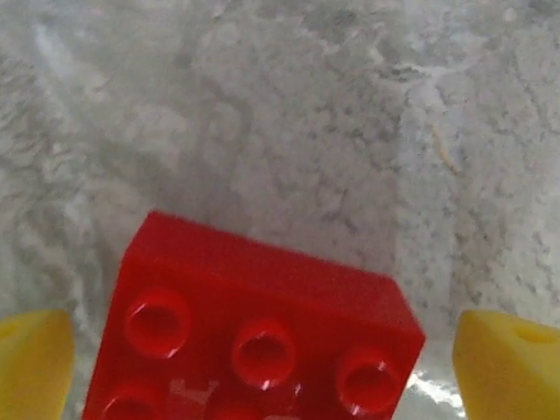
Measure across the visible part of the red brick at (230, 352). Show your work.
Real size ≈ 4.6 cm
Endpoints: (108, 318), (399, 399)
Apparent size = √((399 - 108)² + (399 - 318)²) = 302 px
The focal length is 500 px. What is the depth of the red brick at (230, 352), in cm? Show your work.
Depth = focal length × real size / apparent size = 500 × 4.6 / 302 = 7.6 cm
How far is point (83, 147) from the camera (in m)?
0.09
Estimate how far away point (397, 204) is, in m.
0.09
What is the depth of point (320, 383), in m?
0.08
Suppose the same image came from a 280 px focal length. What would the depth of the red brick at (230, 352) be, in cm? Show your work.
Depth = focal length × real size / apparent size = 280 × 4.6 / 302 = 4.3 cm
